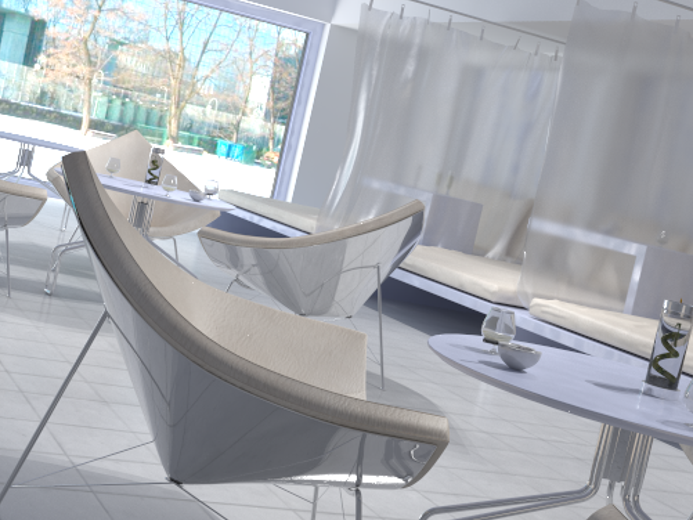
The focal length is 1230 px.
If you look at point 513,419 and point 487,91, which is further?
point 487,91

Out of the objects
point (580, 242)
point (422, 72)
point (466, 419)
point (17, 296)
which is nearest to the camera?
point (466, 419)

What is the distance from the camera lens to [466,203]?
27.9 feet

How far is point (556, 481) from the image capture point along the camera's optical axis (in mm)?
3963

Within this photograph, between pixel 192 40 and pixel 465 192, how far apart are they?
4685 mm

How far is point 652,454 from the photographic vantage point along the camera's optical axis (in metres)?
4.83

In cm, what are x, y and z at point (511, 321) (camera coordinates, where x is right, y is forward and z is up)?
(33, 248, -12)

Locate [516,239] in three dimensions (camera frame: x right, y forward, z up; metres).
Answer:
(1.19, 8.69, 0.14)

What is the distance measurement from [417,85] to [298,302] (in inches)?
143

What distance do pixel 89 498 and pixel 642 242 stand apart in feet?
14.1

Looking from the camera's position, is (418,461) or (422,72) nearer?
(418,461)

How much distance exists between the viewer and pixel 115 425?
337cm

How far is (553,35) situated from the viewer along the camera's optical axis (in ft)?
28.1

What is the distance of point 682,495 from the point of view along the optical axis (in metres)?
4.20

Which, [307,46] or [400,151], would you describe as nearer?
[400,151]

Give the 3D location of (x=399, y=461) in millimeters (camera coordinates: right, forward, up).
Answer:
(87, 2090, -338)

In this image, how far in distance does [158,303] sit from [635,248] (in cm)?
473

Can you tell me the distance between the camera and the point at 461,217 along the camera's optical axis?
8521 millimetres

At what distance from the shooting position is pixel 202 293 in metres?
2.75

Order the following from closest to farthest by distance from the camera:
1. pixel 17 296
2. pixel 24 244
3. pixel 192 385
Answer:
1. pixel 192 385
2. pixel 17 296
3. pixel 24 244

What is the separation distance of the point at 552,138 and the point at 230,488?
3467 millimetres

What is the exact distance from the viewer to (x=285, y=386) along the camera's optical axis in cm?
198

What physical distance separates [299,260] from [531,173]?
4272mm
